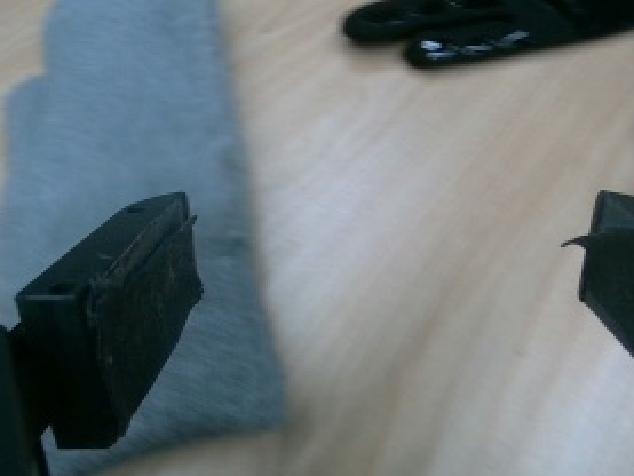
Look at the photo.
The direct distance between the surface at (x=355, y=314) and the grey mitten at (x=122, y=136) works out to 11.7 cm.
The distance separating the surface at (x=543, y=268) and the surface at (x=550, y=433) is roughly 6.0 cm.
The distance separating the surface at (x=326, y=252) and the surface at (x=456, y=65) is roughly 11.6 cm.
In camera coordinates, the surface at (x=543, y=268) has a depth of 18.6 cm.
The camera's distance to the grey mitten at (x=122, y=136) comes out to 20.4 cm.
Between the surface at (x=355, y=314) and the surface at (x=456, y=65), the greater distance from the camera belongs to the surface at (x=456, y=65).
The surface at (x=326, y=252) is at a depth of 19.4 cm.
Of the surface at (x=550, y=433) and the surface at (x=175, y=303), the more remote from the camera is the surface at (x=550, y=433).
